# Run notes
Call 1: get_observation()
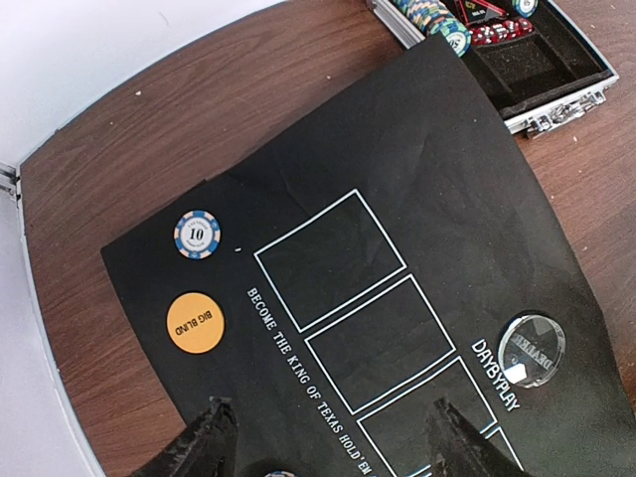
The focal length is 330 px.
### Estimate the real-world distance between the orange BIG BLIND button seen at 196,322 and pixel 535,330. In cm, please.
I get 27.6 cm.

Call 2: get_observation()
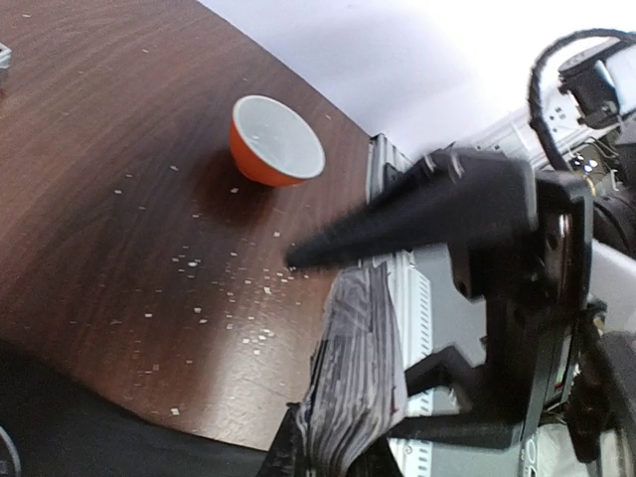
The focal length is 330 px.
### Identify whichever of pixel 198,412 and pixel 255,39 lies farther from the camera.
Probably pixel 255,39.

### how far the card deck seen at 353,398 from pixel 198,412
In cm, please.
~18.6 cm

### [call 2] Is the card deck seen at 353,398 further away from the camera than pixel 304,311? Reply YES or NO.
NO

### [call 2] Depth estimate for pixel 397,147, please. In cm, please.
72.9 cm.

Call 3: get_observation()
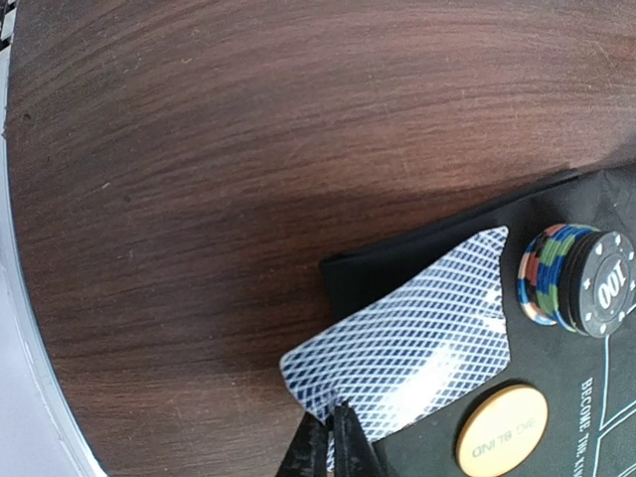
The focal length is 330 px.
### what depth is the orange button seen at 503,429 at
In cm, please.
Depth: 11.6 cm.

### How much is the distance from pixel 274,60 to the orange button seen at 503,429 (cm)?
Straight line: 17.3 cm.

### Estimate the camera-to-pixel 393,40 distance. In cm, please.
About 10.8 cm.

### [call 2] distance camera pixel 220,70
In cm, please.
Looks like 41.7 cm.

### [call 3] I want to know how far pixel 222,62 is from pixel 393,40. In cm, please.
approx 6.4 cm

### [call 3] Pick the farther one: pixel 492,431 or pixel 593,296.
pixel 492,431

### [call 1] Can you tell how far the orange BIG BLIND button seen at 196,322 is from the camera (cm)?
I'd say 25.0 cm.

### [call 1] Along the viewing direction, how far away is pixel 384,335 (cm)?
The camera is 24.5 cm from pixel 384,335.

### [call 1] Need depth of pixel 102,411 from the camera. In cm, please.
Approximately 24.7 cm.

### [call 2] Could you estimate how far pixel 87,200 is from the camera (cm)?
21.9 cm, roughly.

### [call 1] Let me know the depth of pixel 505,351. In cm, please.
Close to 23.3 cm.

